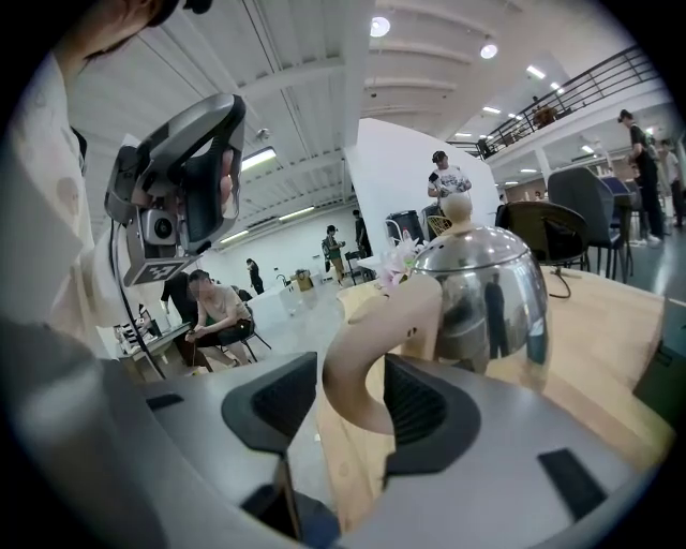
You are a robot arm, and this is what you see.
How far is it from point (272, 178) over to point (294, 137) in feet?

3.3 feet

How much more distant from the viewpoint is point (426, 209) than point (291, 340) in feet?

1.4 feet

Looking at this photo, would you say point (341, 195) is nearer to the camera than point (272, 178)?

nope

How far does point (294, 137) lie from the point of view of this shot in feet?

6.4 feet

